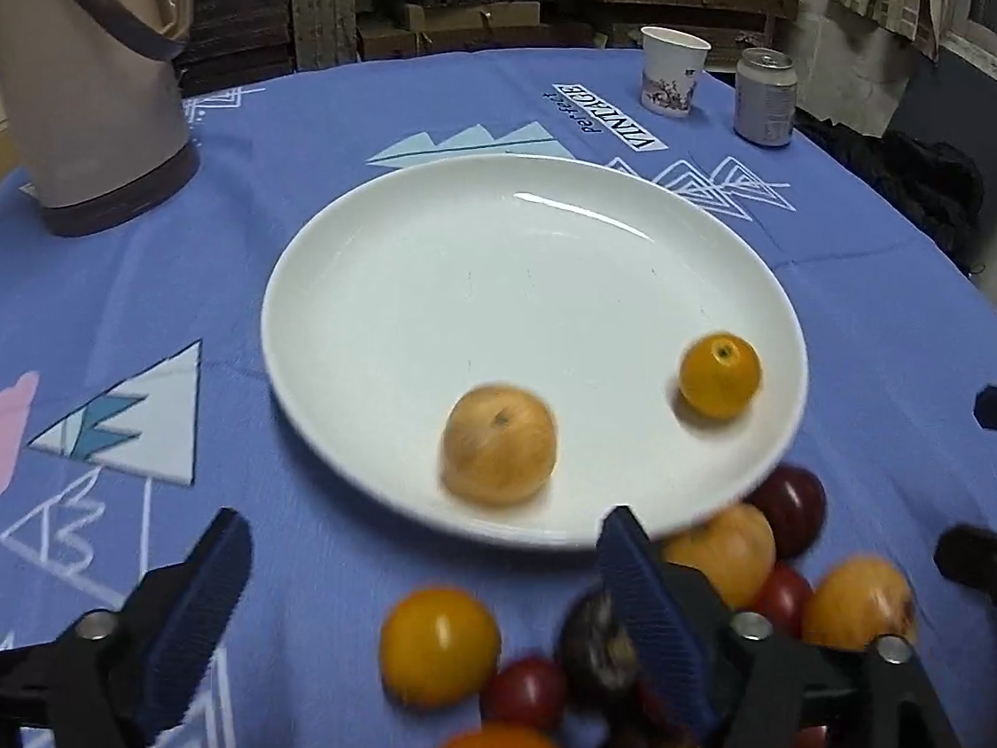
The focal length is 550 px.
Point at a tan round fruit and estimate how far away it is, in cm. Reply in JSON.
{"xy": [498, 446], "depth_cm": 18.3}
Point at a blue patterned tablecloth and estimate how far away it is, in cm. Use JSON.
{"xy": [88, 318], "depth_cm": 30.1}
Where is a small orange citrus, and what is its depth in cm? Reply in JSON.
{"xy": [719, 376], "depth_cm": 19.5}
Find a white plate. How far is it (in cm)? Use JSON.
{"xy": [513, 246], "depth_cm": 30.8}
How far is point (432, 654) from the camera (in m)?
0.14
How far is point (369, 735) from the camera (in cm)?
15.0
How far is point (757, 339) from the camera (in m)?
0.24
